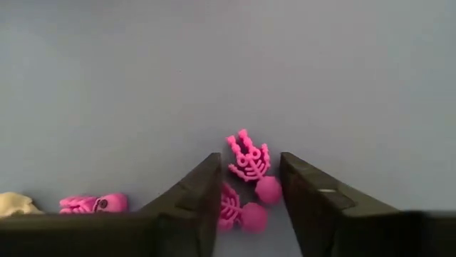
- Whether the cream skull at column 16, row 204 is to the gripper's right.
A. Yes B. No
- B.
